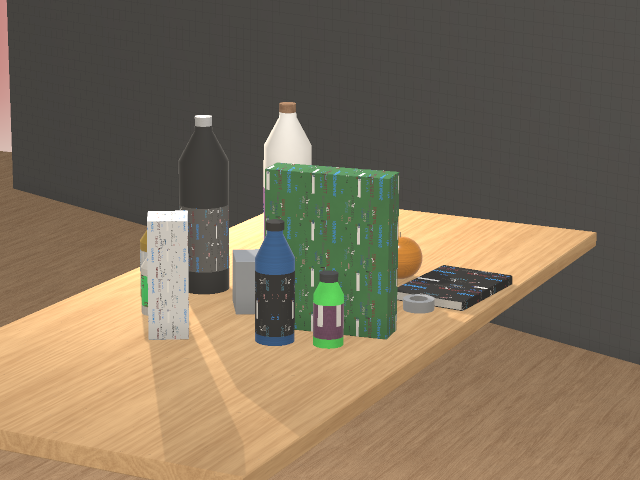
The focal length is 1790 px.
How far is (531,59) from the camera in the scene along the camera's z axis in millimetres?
5786

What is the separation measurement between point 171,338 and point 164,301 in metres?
0.063

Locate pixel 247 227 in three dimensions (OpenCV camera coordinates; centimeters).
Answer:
(-14.8, -2.5, 364.6)

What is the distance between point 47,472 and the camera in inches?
186.67

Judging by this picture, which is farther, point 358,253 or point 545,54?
point 545,54

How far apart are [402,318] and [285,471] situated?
181.6 cm

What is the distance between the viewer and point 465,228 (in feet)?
11.983

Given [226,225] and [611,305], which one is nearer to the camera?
[226,225]

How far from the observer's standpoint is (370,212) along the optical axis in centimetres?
286.7

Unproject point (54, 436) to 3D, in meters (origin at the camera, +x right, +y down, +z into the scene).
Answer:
(-0.366, 0.271, 2.464)

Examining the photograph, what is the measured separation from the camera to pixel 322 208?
289.2 centimetres

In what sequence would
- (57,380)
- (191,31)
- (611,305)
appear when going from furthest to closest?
1. (191,31)
2. (611,305)
3. (57,380)

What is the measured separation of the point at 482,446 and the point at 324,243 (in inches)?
85.51

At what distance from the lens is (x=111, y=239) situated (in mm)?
7191

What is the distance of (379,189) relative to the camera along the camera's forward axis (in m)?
2.853

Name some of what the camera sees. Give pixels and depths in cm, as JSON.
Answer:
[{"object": "bottle", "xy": [206, 209], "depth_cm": 312.4}]

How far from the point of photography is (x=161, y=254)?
2.864 meters

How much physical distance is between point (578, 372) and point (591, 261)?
38.2cm
